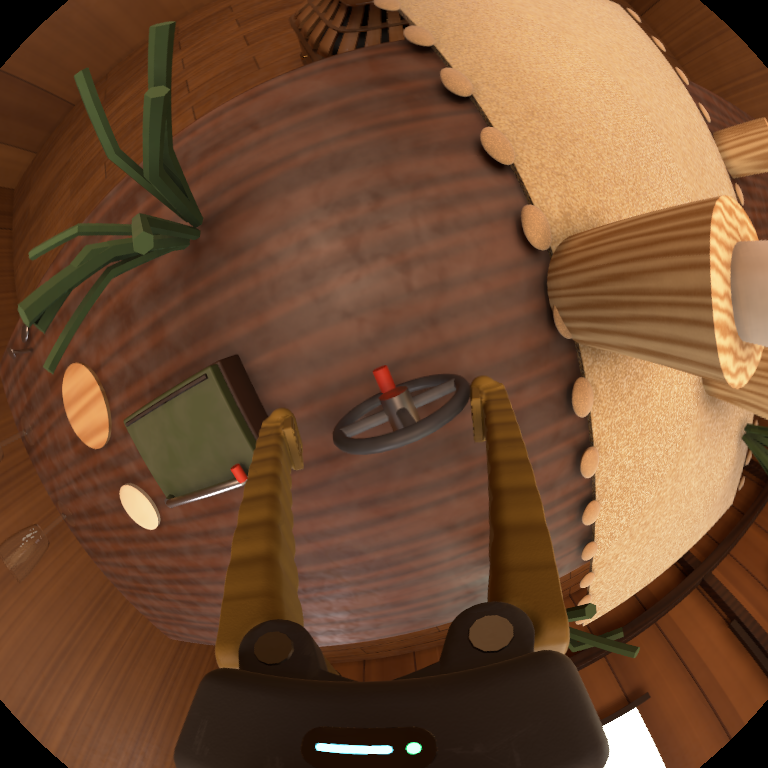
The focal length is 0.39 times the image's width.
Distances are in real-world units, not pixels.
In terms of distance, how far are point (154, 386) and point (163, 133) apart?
1.101ft

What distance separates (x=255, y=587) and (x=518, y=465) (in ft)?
0.33

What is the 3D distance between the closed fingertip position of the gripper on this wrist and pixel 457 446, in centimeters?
17.4

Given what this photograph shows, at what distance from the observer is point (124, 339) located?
323mm

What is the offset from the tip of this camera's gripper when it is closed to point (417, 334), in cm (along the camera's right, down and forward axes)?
(3.8, -8.1, 10.2)

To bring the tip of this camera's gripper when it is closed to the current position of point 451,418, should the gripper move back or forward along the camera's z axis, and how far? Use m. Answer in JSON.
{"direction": "back", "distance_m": 0.037}

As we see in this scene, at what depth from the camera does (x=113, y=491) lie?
0.39 metres

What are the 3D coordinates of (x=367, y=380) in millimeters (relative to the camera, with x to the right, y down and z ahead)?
(-19, -4, 346)

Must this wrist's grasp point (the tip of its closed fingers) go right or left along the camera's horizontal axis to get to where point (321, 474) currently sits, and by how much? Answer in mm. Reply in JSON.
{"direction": "left", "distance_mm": 82}

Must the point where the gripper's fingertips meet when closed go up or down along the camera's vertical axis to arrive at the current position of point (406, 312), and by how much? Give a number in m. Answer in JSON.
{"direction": "up", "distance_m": 0.105}

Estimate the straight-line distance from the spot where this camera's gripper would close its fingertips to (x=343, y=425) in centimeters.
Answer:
4.1

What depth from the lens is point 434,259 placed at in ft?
1.03

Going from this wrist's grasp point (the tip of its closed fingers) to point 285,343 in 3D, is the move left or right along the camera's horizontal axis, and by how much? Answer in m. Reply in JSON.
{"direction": "left", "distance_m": 0.114}

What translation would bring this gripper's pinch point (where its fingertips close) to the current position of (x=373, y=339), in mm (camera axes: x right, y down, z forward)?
(-12, -76, 102)

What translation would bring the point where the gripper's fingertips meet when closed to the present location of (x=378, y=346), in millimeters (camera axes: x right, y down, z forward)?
(-6, -68, 104)

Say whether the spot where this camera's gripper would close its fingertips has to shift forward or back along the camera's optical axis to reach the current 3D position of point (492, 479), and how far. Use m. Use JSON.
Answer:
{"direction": "back", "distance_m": 0.127}

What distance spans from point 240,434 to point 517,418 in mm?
333

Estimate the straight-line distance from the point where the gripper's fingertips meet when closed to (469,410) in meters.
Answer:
0.16

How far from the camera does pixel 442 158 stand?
281 mm

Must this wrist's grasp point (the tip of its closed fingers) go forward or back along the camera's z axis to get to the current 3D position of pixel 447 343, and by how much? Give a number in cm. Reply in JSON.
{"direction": "forward", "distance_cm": 10.5}
